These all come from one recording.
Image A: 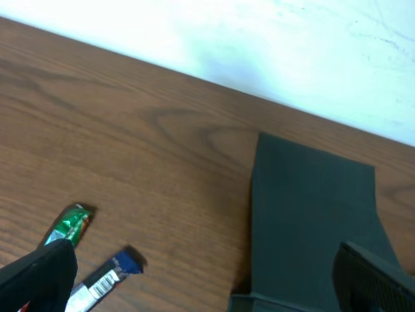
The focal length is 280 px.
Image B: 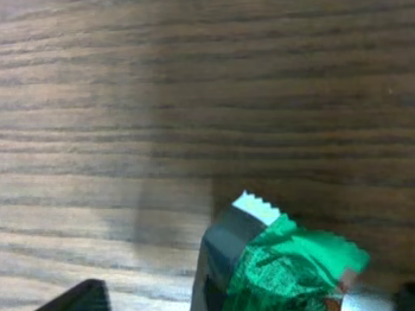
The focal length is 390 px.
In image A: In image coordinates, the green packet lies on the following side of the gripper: left.
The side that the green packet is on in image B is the right.
